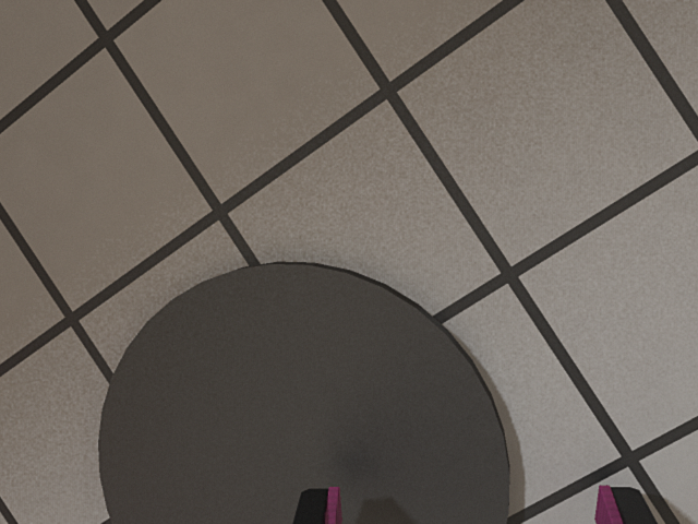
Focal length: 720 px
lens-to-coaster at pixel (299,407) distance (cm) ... 14.4
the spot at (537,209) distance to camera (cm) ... 13.2
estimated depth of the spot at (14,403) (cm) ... 16.4
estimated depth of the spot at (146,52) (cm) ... 14.7
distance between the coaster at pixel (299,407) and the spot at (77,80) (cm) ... 8.1
